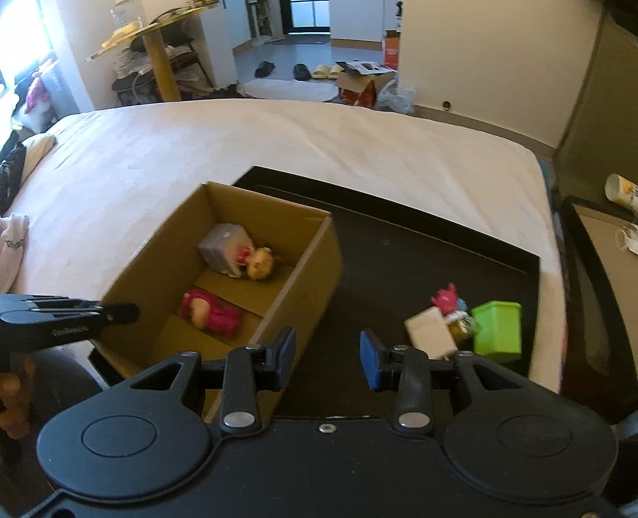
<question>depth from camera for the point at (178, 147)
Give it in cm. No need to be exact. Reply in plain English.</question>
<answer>The camera is separated from the point at (178, 147) by 53 cm.</answer>
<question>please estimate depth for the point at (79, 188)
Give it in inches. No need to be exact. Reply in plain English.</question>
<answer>The range from the camera to the point at (79, 188) is 20 in.</answer>
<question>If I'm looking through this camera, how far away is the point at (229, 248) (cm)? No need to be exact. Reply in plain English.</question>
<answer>The z-distance from the camera to the point at (229, 248) is 30 cm.</answer>
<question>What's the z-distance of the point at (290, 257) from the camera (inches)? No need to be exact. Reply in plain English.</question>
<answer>The z-distance from the camera to the point at (290, 257) is 13 in.</answer>
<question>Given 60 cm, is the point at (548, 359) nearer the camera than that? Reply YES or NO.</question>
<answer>YES</answer>
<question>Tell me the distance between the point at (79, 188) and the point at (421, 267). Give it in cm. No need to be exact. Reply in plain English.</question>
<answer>The real-world distance between the point at (79, 188) and the point at (421, 267) is approximately 74 cm.</answer>
